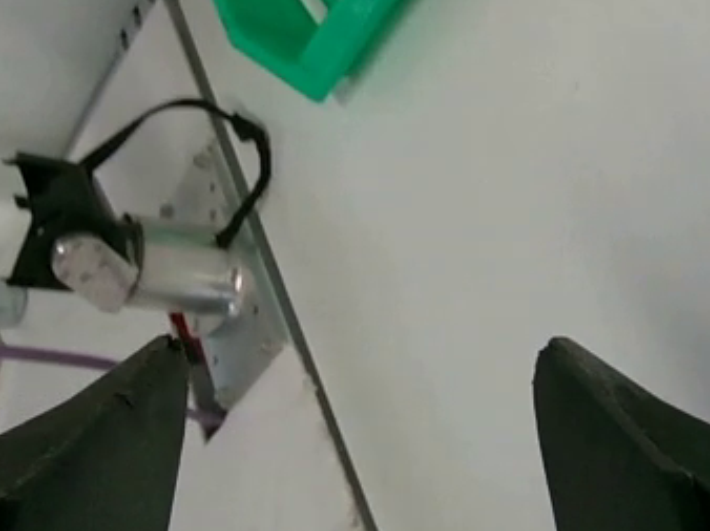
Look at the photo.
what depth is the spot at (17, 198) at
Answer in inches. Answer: Around 19.7 inches
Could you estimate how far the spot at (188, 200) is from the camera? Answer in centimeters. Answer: Around 67.3 centimeters
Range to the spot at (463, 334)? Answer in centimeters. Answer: Around 44.0 centimeters
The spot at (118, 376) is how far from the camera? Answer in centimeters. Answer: Around 12.4 centimeters
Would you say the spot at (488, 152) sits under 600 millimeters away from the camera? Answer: Yes
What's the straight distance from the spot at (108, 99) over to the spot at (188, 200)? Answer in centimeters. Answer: Around 22.9 centimeters
